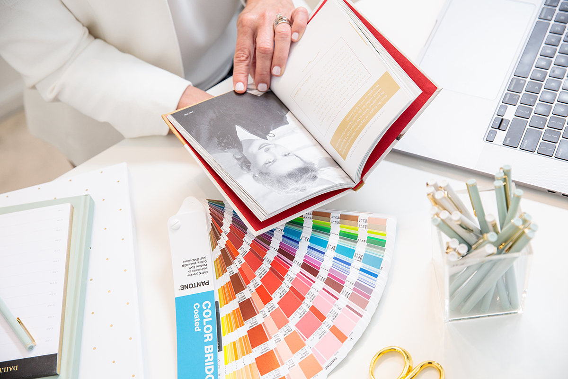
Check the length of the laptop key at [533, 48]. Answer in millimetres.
~96 mm
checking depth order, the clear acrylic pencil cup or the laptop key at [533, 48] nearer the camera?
the clear acrylic pencil cup
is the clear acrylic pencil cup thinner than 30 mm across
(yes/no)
no
